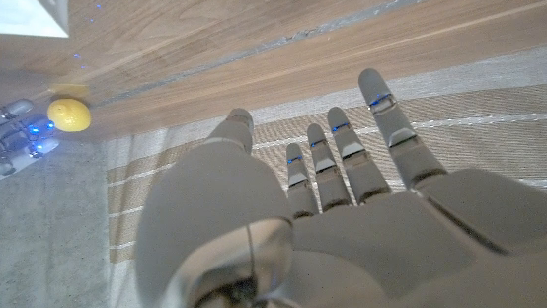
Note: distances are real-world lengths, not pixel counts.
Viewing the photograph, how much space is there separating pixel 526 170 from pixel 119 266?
110.8cm

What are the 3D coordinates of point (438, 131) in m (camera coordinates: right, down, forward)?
(0.320, -0.039, 0.428)

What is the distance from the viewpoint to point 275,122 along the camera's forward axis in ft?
1.821

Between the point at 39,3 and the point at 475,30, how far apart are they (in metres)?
0.511

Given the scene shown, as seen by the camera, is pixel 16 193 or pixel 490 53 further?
pixel 16 193

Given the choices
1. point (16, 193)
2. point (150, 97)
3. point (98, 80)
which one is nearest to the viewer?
point (98, 80)

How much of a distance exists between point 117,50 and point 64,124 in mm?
223

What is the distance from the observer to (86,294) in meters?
0.733

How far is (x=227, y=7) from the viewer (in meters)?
0.235

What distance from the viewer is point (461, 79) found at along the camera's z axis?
41.7 cm

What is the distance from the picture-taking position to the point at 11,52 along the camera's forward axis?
0.909ft

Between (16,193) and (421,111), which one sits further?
(16,193)

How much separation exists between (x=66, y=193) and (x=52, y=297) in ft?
0.954

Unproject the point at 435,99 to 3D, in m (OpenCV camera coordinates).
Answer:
(0.315, -0.097, 0.431)

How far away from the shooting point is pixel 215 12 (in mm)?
240

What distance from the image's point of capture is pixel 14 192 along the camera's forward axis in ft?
1.993

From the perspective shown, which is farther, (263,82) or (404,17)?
(263,82)

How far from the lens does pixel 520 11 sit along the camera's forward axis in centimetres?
28.1

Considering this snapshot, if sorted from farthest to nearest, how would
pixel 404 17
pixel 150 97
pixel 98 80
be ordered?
pixel 150 97, pixel 98 80, pixel 404 17

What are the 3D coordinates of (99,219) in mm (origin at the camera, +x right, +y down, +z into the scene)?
(-637, 221, 787)

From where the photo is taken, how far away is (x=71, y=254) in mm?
708

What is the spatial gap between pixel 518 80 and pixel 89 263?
4.007 ft

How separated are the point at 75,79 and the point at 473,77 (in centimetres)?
69.5
